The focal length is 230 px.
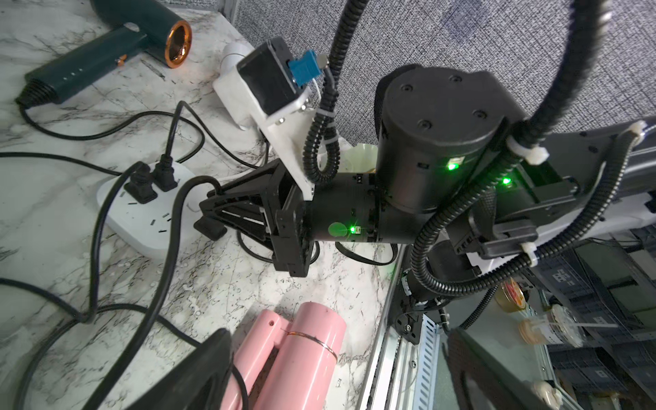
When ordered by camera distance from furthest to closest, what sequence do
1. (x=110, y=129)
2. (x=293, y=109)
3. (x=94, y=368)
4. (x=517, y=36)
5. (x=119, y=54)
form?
(x=517, y=36), (x=119, y=54), (x=110, y=129), (x=94, y=368), (x=293, y=109)

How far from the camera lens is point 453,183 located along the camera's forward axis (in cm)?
12.3

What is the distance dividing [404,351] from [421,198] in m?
0.34

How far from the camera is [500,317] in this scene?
603 millimetres

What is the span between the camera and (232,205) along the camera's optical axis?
0.19 metres

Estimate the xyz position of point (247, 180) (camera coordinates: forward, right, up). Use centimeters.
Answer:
(18.5, -7.1, 2.1)

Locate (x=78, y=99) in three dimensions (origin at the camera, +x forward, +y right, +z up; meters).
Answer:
(0.290, -0.323, 0.130)

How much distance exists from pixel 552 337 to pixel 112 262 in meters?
0.88

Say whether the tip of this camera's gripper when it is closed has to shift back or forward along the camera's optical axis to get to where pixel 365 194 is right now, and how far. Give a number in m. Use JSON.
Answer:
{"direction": "forward", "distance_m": 0.071}

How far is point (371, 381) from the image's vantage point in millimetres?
325

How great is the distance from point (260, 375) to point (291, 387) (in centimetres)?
6.1

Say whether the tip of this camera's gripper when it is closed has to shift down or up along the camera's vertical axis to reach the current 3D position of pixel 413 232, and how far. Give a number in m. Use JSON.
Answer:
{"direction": "up", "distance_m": 0.035}

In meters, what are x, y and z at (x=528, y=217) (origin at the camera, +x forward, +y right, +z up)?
(0.154, 0.130, -0.005)

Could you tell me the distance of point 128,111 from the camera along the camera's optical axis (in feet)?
1.04

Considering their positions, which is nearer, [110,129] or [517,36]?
[110,129]

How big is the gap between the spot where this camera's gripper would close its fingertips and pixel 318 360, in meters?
0.17

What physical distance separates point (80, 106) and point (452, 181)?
0.43 metres

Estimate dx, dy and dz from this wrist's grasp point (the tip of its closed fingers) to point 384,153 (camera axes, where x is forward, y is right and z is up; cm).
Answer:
(2.7, 2.7, 7.8)

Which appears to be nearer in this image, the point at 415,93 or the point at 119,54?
the point at 415,93

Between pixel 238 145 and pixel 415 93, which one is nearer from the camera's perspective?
pixel 415 93

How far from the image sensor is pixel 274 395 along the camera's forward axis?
214 mm

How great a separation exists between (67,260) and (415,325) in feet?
1.53

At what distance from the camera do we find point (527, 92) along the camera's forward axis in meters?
0.48

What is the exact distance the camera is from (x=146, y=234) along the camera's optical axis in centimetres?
23.7

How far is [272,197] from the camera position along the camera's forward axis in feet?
0.52

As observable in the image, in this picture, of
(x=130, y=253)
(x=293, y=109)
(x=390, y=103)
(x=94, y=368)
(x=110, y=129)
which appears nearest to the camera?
(x=390, y=103)

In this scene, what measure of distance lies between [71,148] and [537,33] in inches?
29.15
